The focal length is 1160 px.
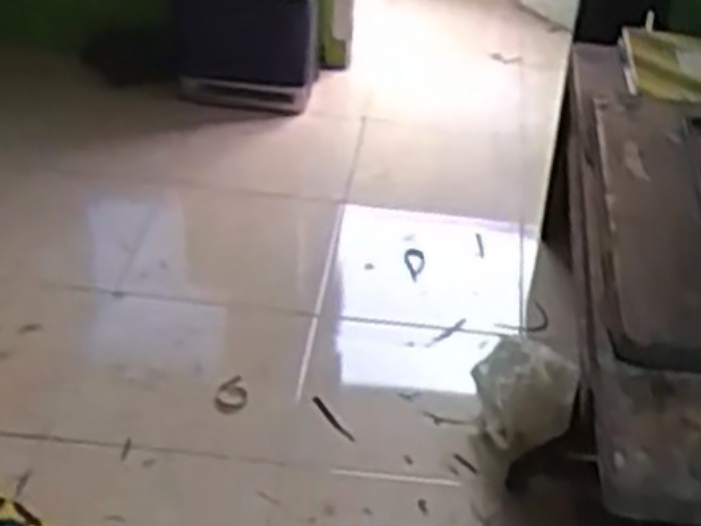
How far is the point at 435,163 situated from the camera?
2.680m

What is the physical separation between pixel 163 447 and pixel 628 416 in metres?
1.072

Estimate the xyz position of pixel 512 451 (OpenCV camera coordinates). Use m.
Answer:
(0.270, 0.315, 1.928)

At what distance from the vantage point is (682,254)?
1190 mm

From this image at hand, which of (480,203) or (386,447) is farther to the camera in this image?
(480,203)

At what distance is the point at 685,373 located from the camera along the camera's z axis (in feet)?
3.489

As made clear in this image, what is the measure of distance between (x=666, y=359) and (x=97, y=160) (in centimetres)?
165.4

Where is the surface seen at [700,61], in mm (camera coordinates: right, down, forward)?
(470, -271, 1515)

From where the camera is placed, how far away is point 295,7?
2425 millimetres

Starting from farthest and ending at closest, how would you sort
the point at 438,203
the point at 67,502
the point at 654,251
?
the point at 438,203 > the point at 67,502 > the point at 654,251

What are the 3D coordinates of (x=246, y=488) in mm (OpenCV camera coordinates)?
(-165, 360, 1893)

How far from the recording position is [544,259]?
2.424 meters

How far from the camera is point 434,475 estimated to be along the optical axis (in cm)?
197.2

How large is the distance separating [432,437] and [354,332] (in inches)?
12.52

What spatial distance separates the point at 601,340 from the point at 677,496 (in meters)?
0.187

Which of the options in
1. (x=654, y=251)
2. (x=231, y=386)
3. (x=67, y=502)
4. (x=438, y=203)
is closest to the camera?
(x=654, y=251)

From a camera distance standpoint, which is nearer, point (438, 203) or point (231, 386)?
point (231, 386)

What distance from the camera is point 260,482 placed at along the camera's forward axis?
6.281 ft

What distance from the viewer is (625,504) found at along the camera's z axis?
948 mm

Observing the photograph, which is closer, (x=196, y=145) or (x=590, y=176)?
(x=590, y=176)

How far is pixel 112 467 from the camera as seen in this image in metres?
1.879

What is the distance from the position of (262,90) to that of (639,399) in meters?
1.772

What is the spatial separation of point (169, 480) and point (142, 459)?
56 millimetres
